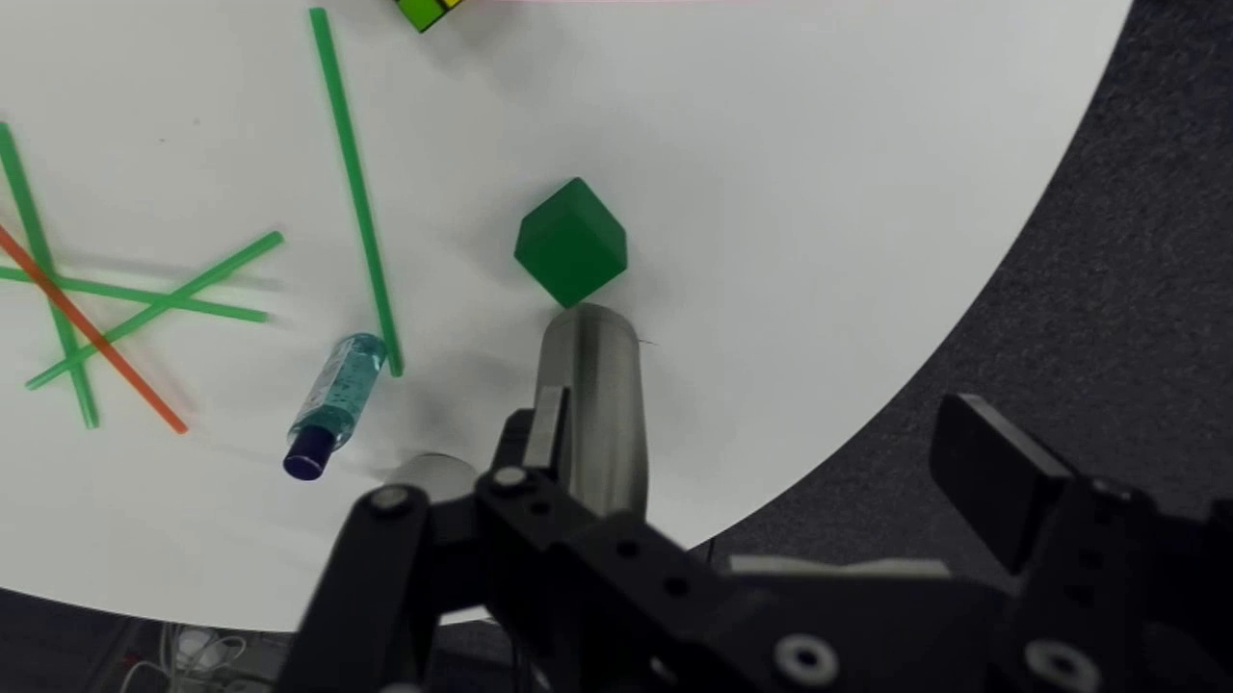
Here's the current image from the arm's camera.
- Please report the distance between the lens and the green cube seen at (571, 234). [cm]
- 42.3cm, roughly.
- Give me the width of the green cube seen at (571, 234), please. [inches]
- My estimate is 2.5in.
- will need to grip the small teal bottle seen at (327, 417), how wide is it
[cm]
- Best guess: 3.8cm.
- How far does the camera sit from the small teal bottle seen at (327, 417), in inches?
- 18.2in or so.
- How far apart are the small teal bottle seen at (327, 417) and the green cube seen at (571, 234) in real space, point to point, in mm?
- Estimated: 201mm.
